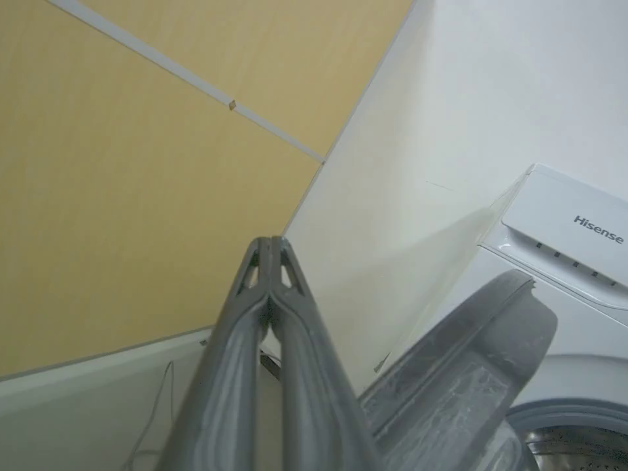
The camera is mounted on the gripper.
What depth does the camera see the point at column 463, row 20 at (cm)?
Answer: About 99 cm.
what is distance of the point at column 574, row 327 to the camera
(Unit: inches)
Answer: Its depth is about 17 in.
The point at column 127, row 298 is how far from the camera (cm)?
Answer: 73 cm or so.
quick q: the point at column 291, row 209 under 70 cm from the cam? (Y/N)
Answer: N
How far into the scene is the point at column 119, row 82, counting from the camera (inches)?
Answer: 19 in from the camera.
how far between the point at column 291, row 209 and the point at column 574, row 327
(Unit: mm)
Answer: approx 812 mm
